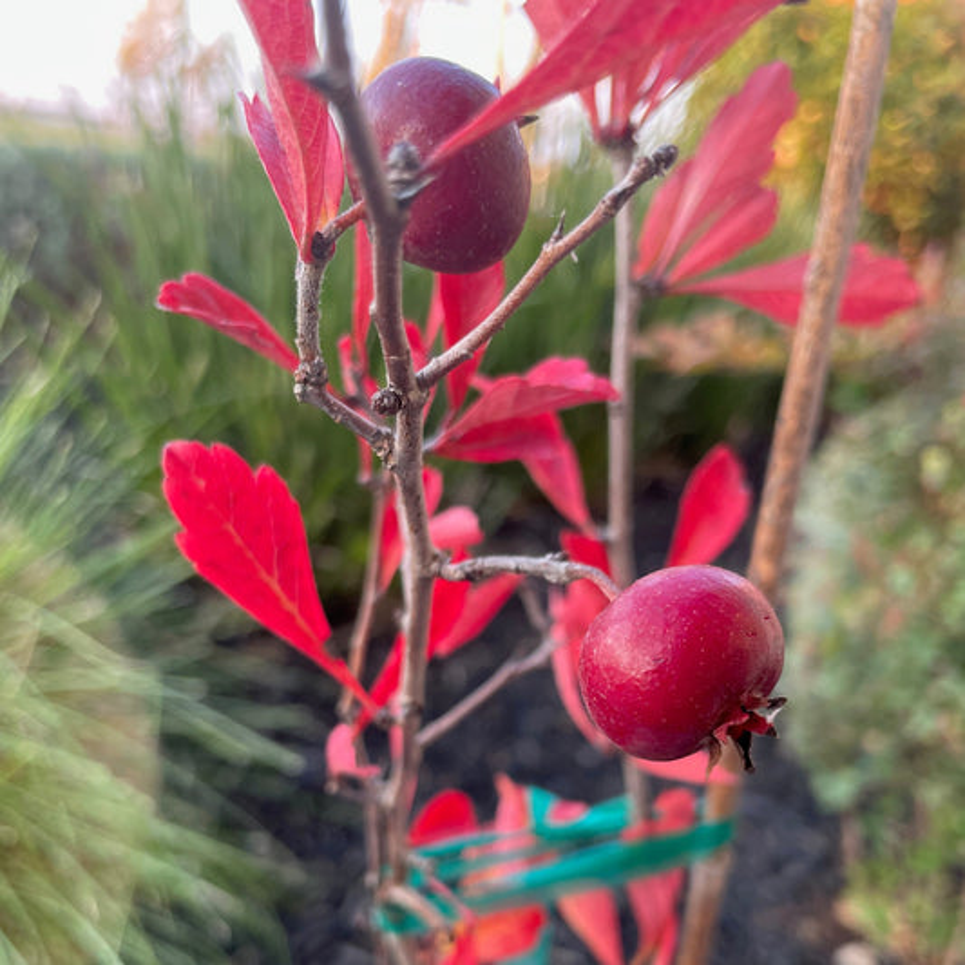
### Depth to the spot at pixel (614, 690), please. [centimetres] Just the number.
10.7

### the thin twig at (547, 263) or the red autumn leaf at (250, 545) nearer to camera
thin twig

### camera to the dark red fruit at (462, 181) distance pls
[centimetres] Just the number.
10.9

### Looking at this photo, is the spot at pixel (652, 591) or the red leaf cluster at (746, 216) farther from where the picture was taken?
red leaf cluster at (746, 216)

